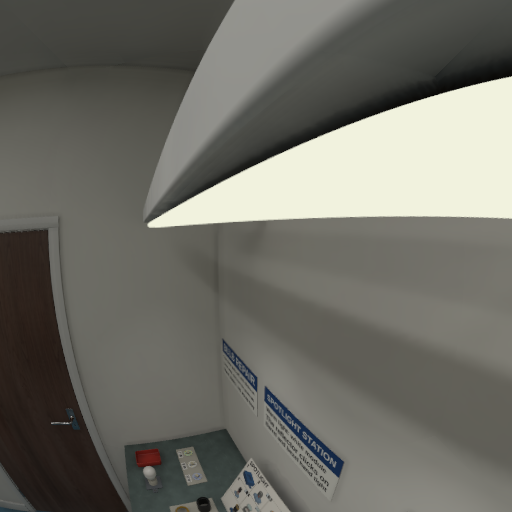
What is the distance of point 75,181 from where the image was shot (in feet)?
3.101

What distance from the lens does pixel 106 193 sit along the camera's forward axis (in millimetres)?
1015

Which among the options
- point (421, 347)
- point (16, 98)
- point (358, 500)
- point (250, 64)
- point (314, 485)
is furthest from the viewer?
point (16, 98)

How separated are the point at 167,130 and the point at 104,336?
1.006 metres

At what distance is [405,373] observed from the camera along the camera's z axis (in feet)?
1.214

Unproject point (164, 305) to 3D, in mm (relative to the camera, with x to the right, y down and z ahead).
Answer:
(-428, 232, 1179)

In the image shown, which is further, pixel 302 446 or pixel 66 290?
pixel 66 290

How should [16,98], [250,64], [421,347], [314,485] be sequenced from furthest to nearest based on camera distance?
[16,98], [314,485], [421,347], [250,64]

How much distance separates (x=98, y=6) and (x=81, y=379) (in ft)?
5.254

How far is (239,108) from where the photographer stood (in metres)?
0.047

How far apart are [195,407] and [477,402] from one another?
138.7 centimetres

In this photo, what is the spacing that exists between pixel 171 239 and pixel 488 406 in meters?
1.212

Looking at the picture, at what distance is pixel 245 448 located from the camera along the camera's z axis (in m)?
1.087

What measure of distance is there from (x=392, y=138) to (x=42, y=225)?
128.1 centimetres

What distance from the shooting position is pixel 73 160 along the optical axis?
927mm

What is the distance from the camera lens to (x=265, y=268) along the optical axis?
2.714 feet

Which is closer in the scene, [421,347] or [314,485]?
[421,347]

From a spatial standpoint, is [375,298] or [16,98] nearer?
[375,298]

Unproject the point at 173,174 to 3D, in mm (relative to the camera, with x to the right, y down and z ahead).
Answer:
(-42, -42, 127)

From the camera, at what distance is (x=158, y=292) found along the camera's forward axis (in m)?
1.161

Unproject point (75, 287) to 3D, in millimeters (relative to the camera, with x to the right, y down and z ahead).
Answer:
(-804, 140, 989)

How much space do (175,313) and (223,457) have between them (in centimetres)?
82.5

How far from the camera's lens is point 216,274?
50.26 inches
